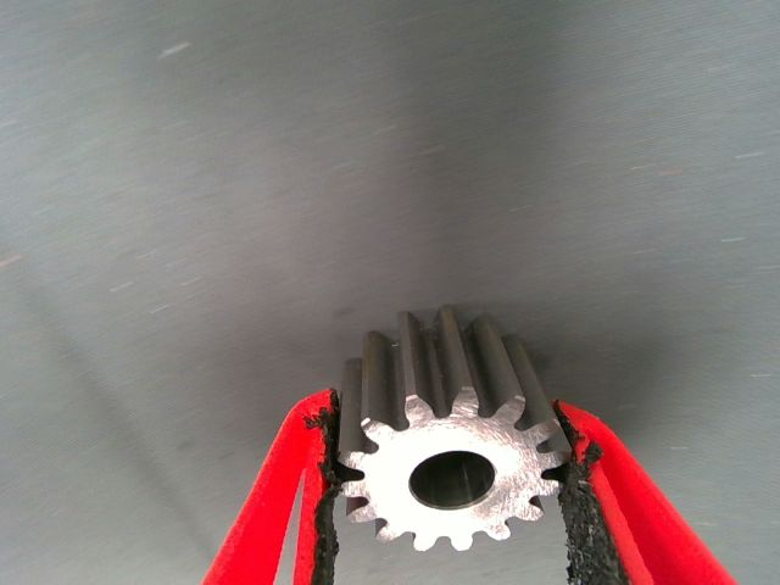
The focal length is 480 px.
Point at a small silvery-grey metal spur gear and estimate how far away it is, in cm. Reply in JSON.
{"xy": [451, 438], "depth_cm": 7.7}
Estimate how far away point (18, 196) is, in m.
0.08
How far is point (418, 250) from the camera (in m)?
0.09
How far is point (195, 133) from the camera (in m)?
0.08
